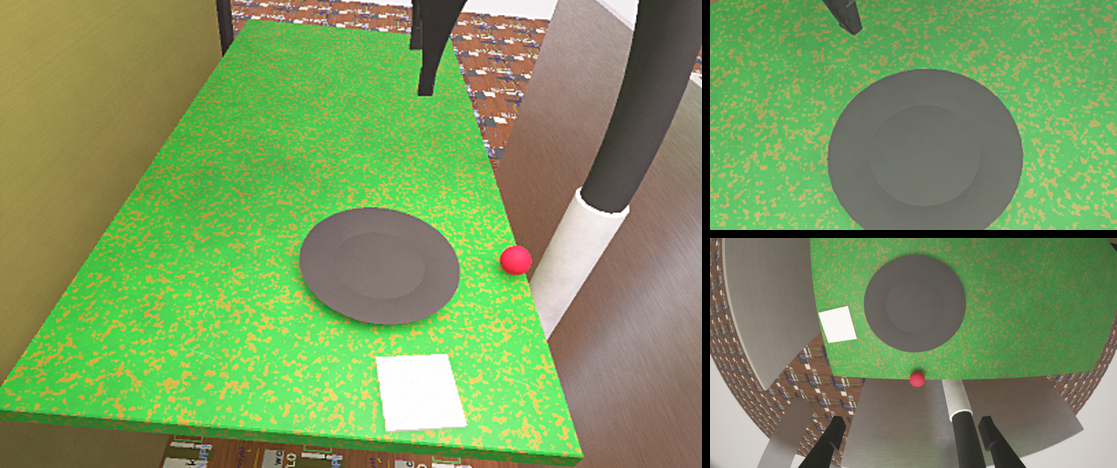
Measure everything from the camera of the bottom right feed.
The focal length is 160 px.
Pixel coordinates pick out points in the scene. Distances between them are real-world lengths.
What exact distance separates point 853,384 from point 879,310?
1491 mm

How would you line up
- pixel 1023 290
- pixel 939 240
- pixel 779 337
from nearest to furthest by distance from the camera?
pixel 939 240, pixel 1023 290, pixel 779 337

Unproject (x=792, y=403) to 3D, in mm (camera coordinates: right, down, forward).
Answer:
(-1690, 699, 1725)

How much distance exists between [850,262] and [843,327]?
6.43 inches

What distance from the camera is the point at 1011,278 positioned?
0.314 metres

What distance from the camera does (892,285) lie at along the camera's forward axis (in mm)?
328

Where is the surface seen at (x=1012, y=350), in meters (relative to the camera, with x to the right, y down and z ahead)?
(0.301, -0.008, 0.422)

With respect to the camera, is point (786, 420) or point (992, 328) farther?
point (786, 420)

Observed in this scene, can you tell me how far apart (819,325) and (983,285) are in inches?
31.65

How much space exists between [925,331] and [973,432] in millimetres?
352

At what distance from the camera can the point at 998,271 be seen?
1.012 feet

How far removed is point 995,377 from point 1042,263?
14.93 inches

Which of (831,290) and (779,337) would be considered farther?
(779,337)

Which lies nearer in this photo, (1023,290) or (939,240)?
(939,240)

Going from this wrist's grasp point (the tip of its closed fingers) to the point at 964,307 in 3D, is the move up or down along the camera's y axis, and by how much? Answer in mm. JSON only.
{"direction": "up", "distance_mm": 157}

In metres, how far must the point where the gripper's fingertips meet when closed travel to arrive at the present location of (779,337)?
0.630

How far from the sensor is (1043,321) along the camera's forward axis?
368 mm

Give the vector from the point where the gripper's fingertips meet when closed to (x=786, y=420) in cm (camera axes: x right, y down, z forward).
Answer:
(-161.7, 80.9, 135.4)

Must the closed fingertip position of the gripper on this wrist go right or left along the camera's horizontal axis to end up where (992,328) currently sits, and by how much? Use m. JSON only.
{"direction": "right", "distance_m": 0.211}

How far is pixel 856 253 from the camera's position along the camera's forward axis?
291mm

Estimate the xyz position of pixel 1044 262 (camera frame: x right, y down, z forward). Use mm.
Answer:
(348, -241, 279)

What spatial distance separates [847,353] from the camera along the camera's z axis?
0.424 metres

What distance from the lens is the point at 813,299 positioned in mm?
678

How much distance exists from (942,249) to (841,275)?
0.232m

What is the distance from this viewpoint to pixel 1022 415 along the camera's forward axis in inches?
25.91

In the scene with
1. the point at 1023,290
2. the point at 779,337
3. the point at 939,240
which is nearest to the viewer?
the point at 939,240

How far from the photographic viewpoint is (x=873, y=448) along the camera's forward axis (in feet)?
1.778
